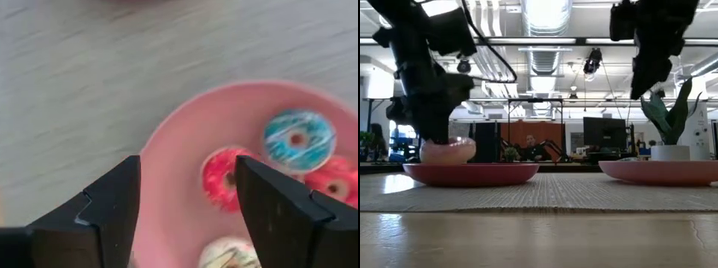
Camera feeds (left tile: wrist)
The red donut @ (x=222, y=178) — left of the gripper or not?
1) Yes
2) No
2
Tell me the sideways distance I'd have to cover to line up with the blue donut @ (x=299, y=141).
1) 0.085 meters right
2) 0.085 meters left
1
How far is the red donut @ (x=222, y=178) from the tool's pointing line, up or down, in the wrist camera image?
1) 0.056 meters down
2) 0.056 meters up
1
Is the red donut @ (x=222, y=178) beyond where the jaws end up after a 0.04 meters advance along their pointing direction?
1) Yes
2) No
1
